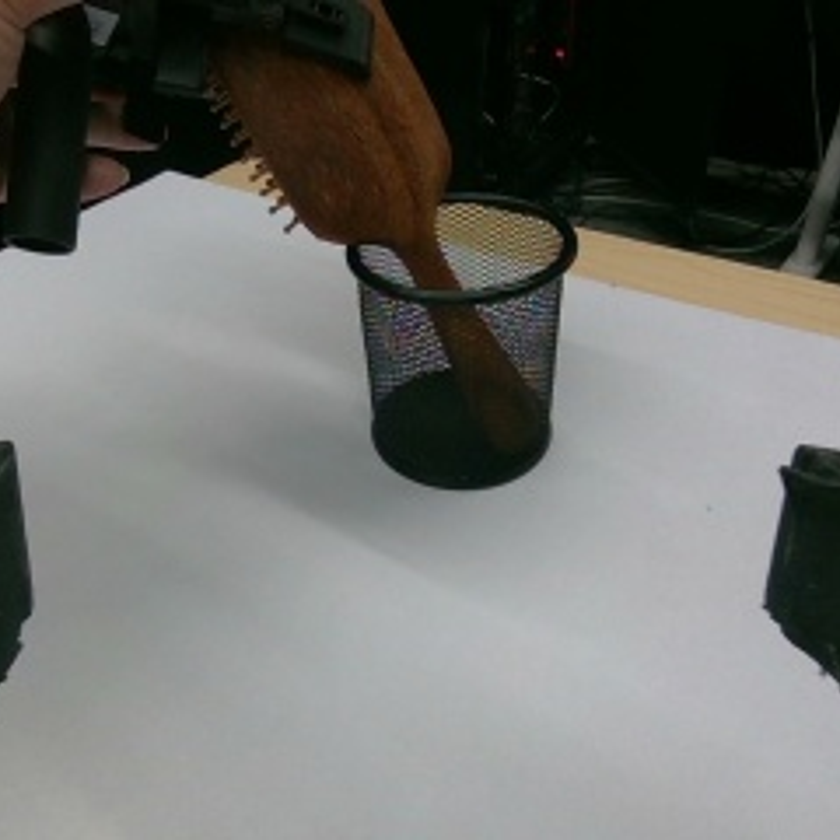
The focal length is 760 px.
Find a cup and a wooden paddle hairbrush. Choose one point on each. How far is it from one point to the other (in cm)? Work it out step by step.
Cup: pixel (460, 341), depth ≈ 28.2 cm
Wooden paddle hairbrush: pixel (341, 131), depth ≈ 28.0 cm
Gap in the image plane ≈ 8.9 cm
Depth gap = 28.2 − 28.0 = 0.2 cm
Total distance = √(gap in the image plane² + depth gap²) = √(8.9² + 0.2²) = 8.9 cm
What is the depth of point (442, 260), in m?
0.310
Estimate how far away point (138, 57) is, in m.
0.276
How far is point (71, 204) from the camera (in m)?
0.255
